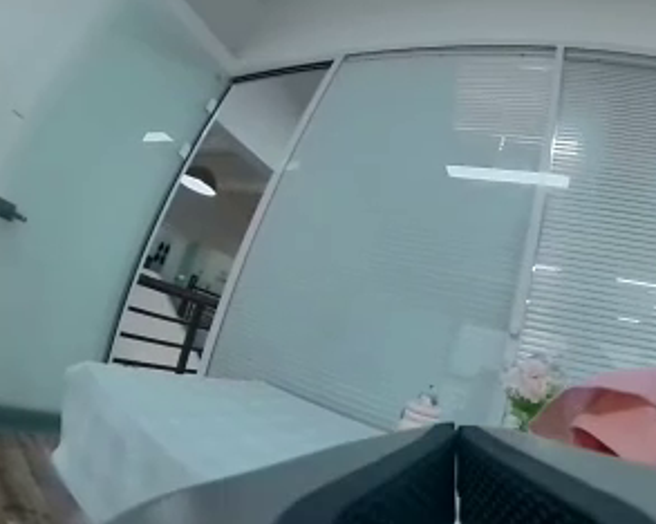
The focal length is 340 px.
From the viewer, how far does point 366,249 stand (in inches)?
46.26

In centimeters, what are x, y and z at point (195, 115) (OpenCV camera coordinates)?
(-83.8, -86.2, 205.0)

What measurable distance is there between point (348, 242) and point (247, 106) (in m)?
1.66

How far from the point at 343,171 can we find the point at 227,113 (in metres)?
1.48

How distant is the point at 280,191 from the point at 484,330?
3.329ft

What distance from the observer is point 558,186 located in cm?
86.4

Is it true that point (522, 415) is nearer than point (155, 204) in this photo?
Yes

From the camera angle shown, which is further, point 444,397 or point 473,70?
point 473,70

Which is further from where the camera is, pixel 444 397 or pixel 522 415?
pixel 444 397

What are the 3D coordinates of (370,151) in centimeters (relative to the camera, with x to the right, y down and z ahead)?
(15.2, -43.9, 131.1)

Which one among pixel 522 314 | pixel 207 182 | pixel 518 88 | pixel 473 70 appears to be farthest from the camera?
pixel 207 182

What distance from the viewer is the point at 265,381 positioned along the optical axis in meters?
1.24

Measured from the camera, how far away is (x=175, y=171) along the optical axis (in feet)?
6.74

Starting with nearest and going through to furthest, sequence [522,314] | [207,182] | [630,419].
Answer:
[630,419]
[522,314]
[207,182]

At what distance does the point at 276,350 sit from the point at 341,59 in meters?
1.40

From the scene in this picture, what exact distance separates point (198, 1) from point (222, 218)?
229.2 centimetres

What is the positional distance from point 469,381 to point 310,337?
560mm

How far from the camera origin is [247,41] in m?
2.20

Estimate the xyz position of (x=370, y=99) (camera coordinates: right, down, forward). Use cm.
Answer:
(15.3, -71.4, 141.4)

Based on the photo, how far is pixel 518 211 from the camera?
0.92 m

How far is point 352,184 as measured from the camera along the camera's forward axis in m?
1.30

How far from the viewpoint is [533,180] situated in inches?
36.13

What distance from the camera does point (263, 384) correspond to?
120.8 cm
